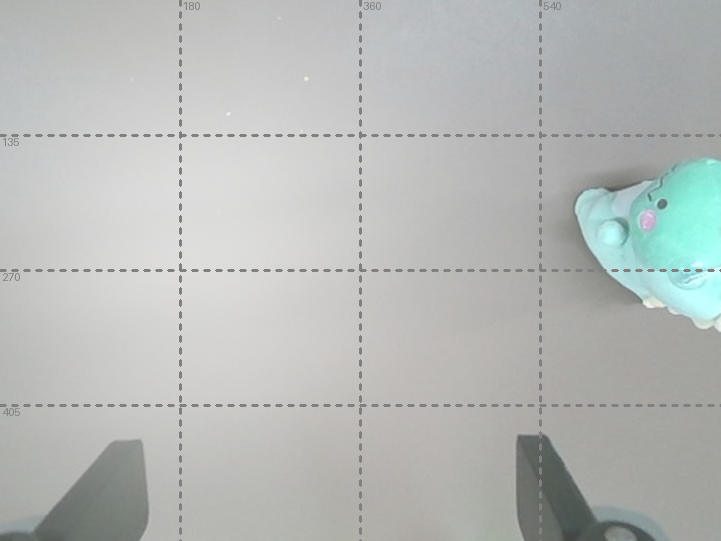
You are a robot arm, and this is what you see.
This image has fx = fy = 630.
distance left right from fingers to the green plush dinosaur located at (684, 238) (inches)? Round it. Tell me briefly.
It comes to 10 inches to the right.
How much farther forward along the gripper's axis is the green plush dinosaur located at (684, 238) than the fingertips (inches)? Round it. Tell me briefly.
12 inches more.
